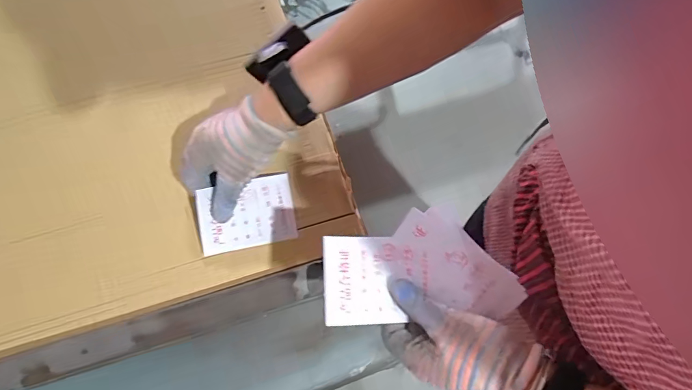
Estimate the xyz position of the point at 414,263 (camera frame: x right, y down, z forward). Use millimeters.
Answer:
(62, 63, 379)

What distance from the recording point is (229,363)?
0.506 metres

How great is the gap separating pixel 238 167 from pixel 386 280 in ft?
0.586

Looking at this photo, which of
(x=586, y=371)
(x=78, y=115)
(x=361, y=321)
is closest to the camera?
(x=361, y=321)

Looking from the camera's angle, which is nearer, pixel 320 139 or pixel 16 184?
pixel 320 139

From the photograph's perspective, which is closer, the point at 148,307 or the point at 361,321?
the point at 361,321

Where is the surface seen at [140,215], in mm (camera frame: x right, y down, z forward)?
(-317, 32, 637)

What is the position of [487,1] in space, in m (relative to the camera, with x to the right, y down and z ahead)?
(0.121, -0.165, 0.353)

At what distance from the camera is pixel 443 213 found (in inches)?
15.00

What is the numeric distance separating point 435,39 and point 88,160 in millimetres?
495

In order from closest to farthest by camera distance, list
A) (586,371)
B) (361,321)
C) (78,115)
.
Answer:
(361,321), (586,371), (78,115)

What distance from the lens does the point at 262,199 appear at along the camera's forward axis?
0.475 metres

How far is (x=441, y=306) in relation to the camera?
352mm

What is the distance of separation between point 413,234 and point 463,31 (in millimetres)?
187

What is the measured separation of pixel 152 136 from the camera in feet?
1.936

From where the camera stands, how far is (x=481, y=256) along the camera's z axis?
0.368 meters

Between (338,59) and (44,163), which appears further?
(44,163)

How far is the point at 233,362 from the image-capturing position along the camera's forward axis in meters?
0.506

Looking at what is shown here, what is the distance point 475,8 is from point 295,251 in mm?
307

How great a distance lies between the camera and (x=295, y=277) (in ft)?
1.475

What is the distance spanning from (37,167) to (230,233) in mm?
311

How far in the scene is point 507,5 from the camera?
357 millimetres

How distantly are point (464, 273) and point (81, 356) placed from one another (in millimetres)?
392
